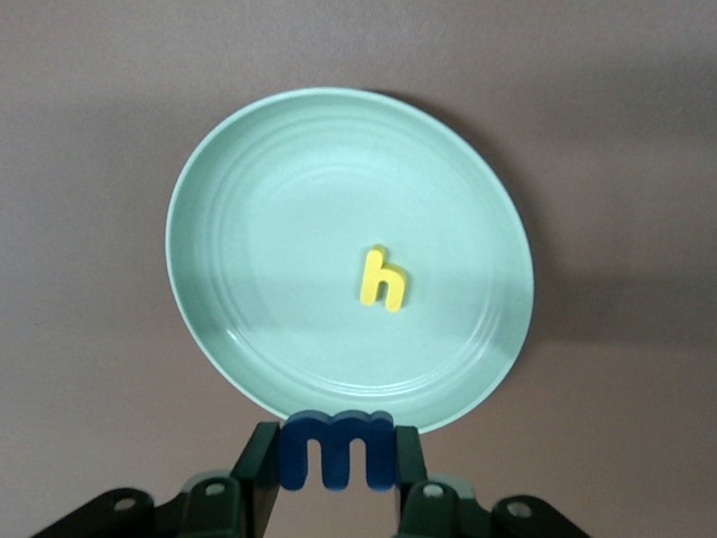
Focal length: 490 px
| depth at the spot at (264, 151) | 260 mm |
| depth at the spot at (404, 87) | 236 mm |
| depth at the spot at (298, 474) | 145 mm |
